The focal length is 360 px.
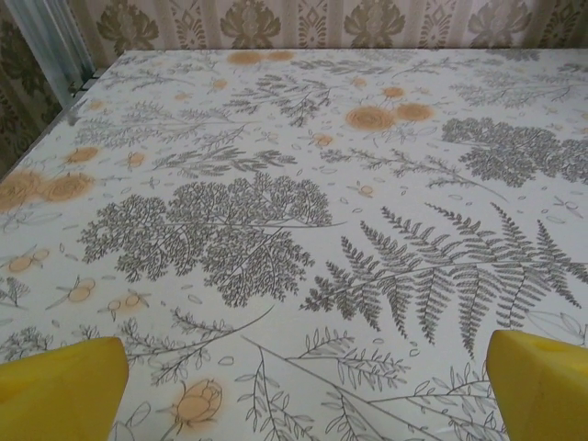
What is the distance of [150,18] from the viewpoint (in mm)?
403

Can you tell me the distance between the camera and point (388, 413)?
148mm

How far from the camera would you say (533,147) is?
0.275 m

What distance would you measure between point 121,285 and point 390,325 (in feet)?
0.472

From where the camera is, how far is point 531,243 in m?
0.209

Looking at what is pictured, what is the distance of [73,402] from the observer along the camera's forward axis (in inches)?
2.89

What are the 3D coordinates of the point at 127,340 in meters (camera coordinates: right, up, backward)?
(-0.083, -0.058, -0.172)

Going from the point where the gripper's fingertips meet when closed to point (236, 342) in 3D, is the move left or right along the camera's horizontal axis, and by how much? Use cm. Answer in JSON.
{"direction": "left", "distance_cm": 3.1}

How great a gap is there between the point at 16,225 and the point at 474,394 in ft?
0.908

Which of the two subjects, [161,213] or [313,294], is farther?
[161,213]

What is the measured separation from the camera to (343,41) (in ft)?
1.376

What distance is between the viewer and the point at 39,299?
7.45 inches

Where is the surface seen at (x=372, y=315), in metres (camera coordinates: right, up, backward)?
(0.038, -0.047, -0.179)

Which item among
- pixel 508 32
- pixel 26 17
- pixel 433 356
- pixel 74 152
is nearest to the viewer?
pixel 433 356

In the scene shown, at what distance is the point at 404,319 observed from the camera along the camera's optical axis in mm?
178

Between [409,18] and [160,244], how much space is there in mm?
371

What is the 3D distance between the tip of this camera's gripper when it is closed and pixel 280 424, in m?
0.072

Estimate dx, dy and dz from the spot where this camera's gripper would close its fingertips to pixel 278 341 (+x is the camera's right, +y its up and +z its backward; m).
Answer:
(-0.011, -0.023, -0.077)

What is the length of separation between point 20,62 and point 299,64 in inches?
11.46

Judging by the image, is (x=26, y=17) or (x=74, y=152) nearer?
(x=74, y=152)

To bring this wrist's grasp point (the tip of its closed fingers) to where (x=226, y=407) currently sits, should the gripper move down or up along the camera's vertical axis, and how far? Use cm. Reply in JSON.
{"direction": "down", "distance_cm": 4.5}

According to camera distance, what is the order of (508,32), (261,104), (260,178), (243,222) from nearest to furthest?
(243,222), (260,178), (261,104), (508,32)

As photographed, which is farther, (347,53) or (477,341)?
(347,53)

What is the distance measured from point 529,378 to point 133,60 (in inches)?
18.13

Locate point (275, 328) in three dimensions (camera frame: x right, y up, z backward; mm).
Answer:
(-11, -53, -176)

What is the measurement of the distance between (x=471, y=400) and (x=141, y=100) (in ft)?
1.147

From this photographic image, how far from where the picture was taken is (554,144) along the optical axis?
27.7cm
